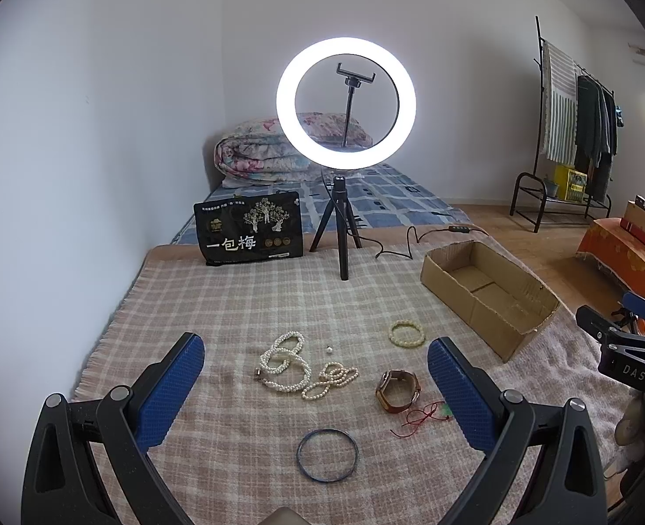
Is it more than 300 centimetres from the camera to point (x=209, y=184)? no
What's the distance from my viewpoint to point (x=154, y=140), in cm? 61
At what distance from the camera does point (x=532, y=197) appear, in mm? 1879
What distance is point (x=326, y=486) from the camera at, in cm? 21
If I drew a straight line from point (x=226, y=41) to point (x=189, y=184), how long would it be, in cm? 110
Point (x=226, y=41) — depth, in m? 1.18
